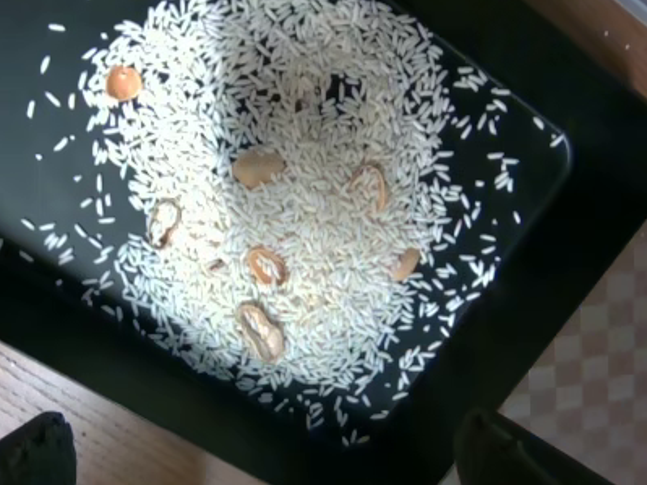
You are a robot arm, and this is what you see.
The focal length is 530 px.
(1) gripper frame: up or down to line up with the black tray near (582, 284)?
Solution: Down.
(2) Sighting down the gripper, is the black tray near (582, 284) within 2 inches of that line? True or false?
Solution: False.
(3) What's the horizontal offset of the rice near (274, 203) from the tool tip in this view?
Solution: Right by 0.2 inches.
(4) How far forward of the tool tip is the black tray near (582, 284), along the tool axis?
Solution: Approximately 3.9 inches.
